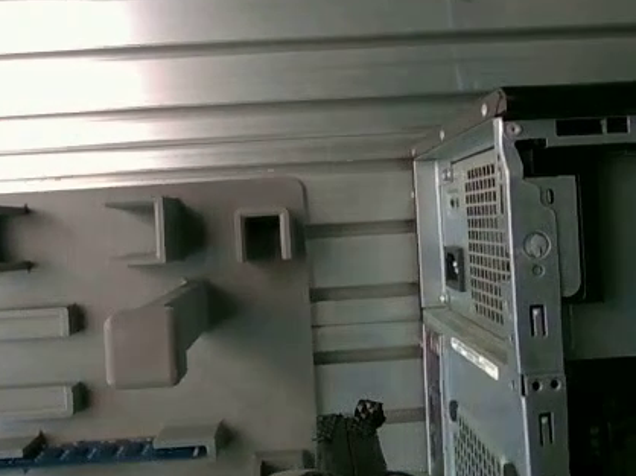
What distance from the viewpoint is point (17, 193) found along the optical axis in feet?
1.205

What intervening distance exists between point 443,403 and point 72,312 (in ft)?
0.734

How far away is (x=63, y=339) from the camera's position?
0.369 m

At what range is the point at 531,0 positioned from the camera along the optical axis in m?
0.383

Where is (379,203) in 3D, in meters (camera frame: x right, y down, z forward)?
(0.039, -0.023, 0.383)

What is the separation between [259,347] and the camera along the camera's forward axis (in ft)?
1.230

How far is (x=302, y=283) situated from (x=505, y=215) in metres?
0.181

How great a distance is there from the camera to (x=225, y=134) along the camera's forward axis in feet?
1.237

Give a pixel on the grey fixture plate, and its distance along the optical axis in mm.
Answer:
(127, 289), 370 mm

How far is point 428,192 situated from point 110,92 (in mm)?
209

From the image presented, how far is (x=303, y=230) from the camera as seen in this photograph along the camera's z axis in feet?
1.233

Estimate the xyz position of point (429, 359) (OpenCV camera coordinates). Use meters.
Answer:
(0.067, 0.072, 0.366)

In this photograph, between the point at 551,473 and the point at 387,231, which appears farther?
the point at 387,231

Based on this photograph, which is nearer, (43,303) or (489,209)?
(489,209)

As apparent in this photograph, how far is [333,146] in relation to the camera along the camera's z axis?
1.248 feet

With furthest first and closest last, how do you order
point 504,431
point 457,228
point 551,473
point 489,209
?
1. point 457,228
2. point 489,209
3. point 504,431
4. point 551,473

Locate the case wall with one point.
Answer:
(493,289)

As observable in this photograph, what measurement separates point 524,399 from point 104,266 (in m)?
0.258

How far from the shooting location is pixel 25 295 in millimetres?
368
